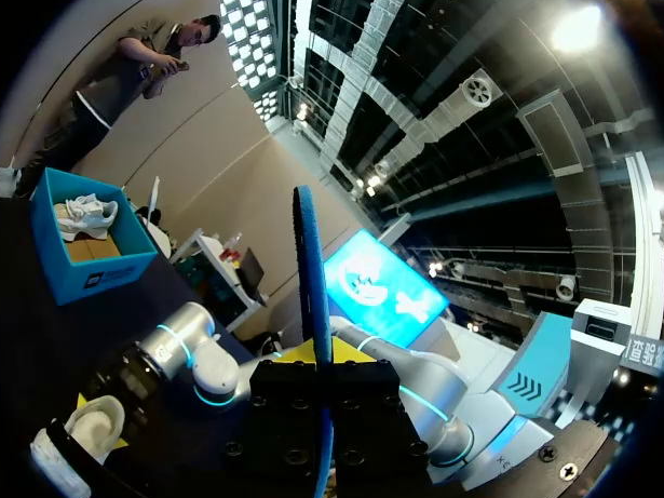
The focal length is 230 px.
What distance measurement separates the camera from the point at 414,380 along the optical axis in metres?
0.321

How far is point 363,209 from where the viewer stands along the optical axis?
8.246 m

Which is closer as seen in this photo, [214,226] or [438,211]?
[214,226]

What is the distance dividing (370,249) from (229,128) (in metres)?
1.957

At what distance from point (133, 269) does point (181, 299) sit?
0.306 metres

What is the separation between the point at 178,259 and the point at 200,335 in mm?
1620

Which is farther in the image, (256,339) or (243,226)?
(243,226)

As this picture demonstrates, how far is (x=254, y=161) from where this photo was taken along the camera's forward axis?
7.786 ft

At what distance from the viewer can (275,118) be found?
23.781 feet

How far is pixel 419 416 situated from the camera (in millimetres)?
267

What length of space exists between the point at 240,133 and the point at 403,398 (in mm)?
2670

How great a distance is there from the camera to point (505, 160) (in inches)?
124.77

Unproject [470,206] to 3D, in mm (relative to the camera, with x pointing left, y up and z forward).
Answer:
(-3145, 959, 4455)

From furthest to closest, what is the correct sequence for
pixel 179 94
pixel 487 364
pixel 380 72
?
pixel 380 72 > pixel 487 364 > pixel 179 94

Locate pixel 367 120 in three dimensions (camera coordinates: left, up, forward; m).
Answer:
(-0.933, 3.315, 5.187)

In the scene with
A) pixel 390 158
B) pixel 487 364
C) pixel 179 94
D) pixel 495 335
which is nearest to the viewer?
pixel 179 94

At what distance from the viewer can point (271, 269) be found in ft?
7.226

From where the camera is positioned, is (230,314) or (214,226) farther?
(214,226)

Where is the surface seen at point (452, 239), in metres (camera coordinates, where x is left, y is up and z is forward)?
(-3.612, 0.294, 6.149)

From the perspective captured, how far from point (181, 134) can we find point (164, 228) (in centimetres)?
116.7

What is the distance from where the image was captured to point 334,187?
8.123 metres

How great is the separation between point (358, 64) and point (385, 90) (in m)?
0.780

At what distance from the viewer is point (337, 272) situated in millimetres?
1982
